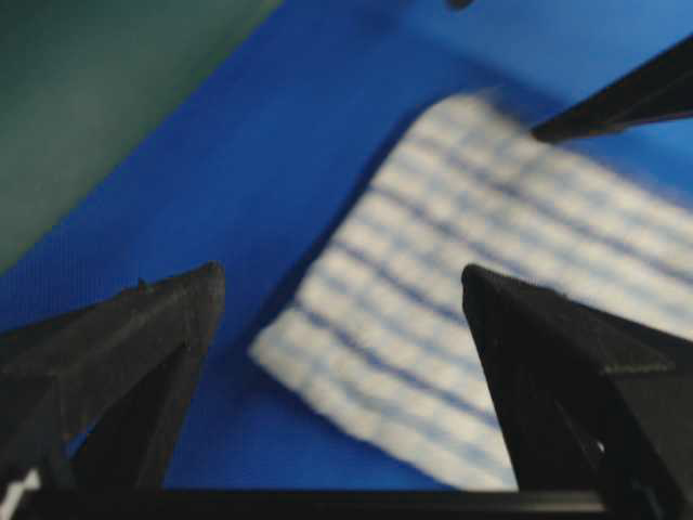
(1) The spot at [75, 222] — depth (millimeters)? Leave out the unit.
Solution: 240
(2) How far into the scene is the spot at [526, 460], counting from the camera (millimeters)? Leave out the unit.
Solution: 126
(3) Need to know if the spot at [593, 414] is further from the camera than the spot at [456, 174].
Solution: No.
